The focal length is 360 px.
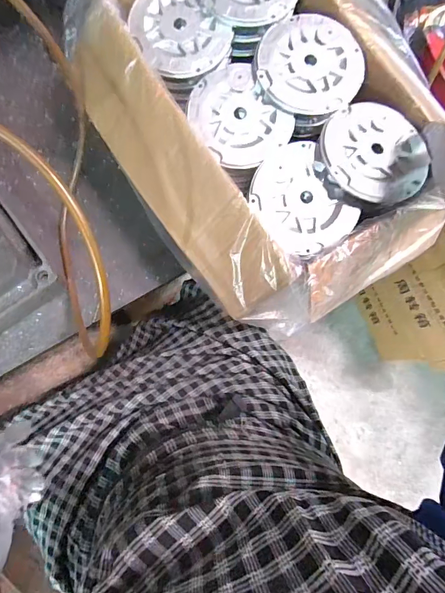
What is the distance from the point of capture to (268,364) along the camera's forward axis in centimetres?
54.8

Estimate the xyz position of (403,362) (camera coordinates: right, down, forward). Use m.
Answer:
(0.656, 0.244, 1.340)

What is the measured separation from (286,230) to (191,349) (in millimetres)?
241

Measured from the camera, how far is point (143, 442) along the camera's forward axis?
475 mm

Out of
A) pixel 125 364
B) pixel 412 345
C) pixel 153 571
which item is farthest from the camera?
pixel 412 345

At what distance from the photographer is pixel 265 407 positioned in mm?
499

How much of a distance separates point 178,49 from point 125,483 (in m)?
0.54

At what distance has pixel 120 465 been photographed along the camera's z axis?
467 mm

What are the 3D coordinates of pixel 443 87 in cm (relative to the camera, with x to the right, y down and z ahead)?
(40.2, -38.0, 70.7)

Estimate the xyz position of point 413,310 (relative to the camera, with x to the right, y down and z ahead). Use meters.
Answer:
(0.566, 0.045, 1.106)

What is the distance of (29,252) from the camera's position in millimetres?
567

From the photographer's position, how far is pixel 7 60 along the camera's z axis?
659 millimetres

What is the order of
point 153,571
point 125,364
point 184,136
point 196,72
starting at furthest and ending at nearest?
point 125,364
point 196,72
point 184,136
point 153,571

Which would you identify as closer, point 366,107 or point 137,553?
point 137,553

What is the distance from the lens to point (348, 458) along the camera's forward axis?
1269mm

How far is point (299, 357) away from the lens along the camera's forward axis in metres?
1.32

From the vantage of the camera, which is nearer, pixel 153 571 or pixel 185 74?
pixel 153 571

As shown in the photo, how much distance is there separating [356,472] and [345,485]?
1.09 m

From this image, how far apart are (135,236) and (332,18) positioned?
406mm

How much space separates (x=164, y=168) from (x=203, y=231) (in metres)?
0.09

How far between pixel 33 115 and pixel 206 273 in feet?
1.46

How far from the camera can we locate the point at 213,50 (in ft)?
1.60
